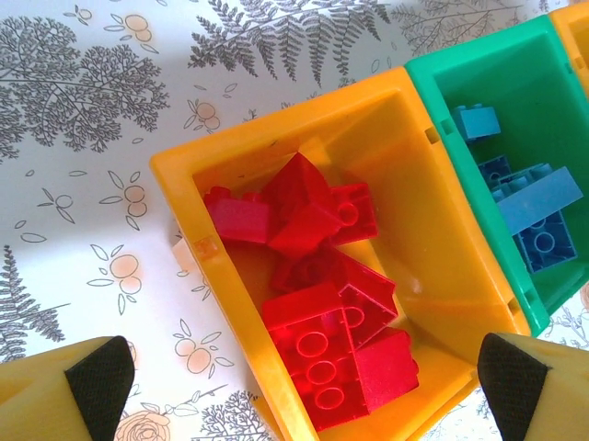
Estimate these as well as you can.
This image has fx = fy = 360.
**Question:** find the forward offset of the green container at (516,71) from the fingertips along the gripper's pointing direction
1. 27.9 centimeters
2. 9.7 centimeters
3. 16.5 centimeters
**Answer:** 3

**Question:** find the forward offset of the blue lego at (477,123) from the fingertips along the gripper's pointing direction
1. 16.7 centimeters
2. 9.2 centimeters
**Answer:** 1

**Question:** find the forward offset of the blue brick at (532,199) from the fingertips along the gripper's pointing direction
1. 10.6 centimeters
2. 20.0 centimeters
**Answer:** 1

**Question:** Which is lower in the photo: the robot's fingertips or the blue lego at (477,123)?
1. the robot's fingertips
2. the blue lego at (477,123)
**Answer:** 1

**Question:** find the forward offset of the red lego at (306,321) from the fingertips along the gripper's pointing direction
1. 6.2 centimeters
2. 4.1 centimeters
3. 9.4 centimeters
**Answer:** 2

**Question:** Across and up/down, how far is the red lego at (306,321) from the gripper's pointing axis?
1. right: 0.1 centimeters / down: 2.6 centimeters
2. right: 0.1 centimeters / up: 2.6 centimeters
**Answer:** 1

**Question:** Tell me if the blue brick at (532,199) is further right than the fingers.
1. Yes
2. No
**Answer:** 1

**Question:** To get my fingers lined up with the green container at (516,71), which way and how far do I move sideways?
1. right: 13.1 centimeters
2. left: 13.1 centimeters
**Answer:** 1

